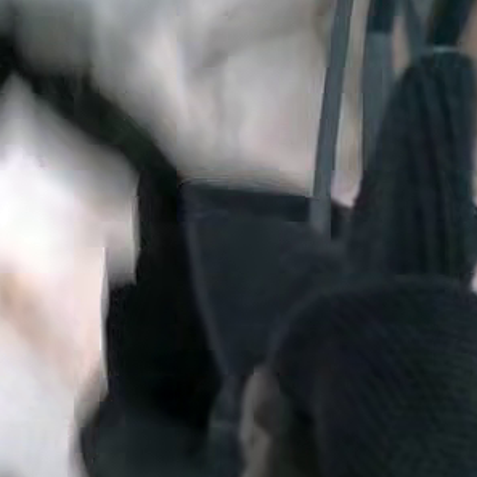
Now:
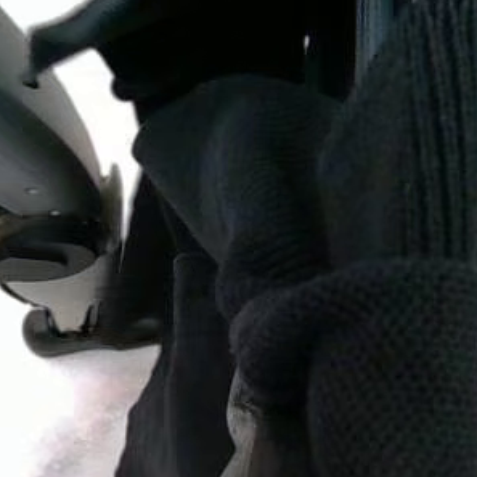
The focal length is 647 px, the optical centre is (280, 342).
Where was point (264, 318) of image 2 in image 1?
on the gripper
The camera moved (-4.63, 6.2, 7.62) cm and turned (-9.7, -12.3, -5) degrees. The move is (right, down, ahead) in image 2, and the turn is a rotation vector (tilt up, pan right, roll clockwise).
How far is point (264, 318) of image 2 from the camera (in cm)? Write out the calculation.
Same point in image 1: it moves with the camera, so can't triangulate
Depth ~ 6.6 cm
